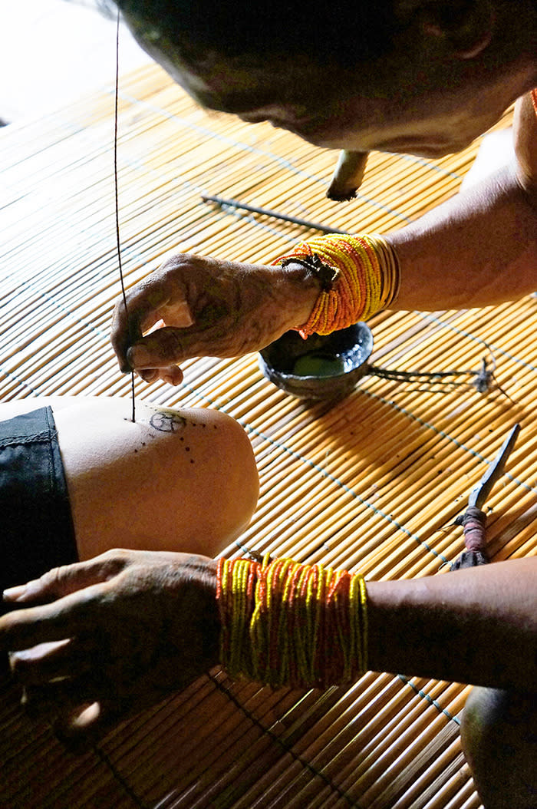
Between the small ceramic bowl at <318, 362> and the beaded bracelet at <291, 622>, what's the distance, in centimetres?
That's roughly 38.9 cm.

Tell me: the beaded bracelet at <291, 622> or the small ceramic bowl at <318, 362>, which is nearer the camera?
It looks like the beaded bracelet is nearer.

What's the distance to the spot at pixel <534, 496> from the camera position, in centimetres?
Looks like 88.0 cm.

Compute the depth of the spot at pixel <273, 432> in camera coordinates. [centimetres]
The spot at pixel <273, 432> sits about 94.5 cm away.

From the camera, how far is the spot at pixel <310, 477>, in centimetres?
Around 90.9 cm.

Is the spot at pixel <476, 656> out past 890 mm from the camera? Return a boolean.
false

